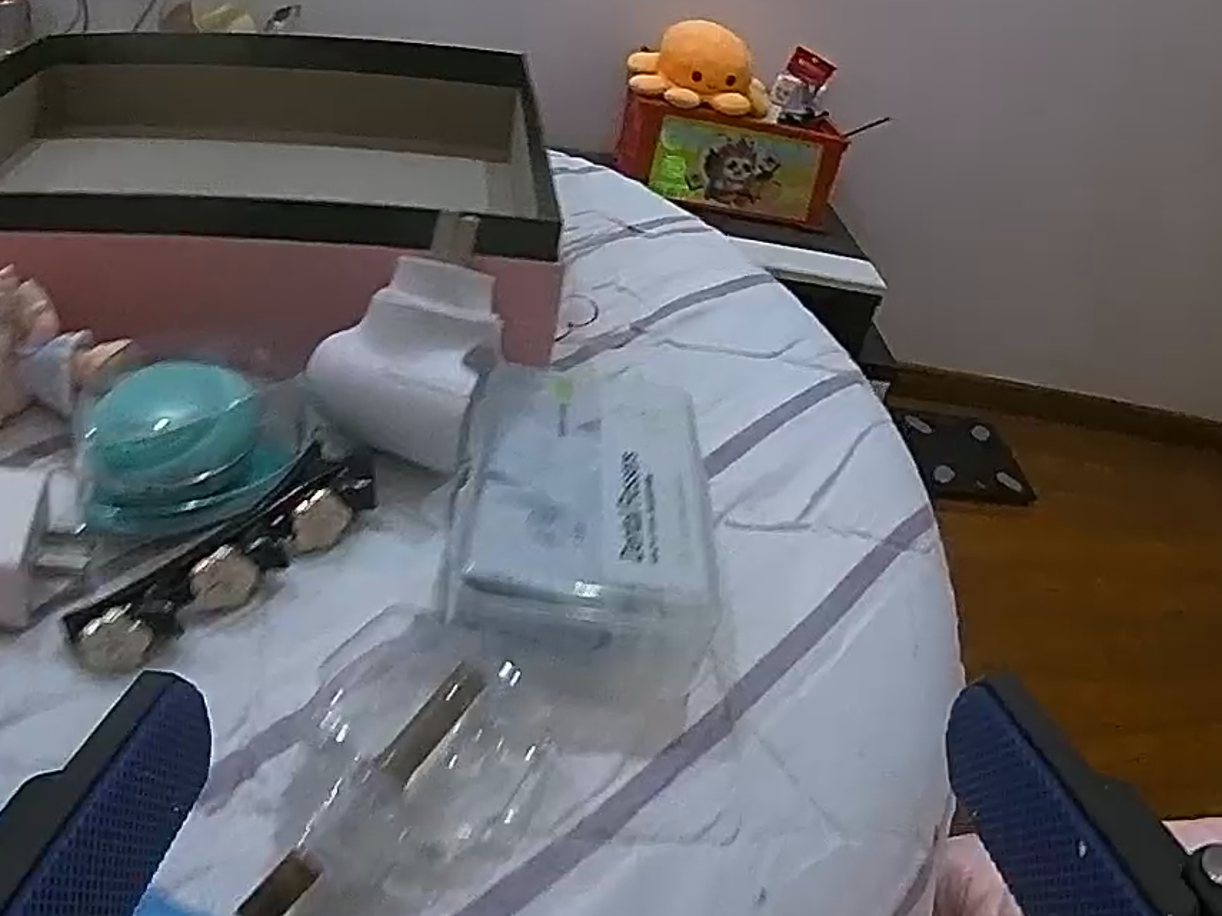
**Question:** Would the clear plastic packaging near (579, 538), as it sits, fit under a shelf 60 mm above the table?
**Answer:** yes

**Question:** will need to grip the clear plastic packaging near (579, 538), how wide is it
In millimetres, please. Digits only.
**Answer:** 61

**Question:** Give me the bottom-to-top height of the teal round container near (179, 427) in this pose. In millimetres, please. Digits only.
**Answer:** 25

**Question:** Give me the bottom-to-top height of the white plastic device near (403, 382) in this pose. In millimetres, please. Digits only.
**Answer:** 46

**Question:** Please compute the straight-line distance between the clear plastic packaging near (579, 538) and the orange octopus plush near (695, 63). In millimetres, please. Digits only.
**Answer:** 1142

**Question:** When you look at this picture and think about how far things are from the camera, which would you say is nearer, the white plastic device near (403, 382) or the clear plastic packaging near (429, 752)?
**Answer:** clear plastic packaging

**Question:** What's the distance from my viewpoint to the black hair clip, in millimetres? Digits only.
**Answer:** 216

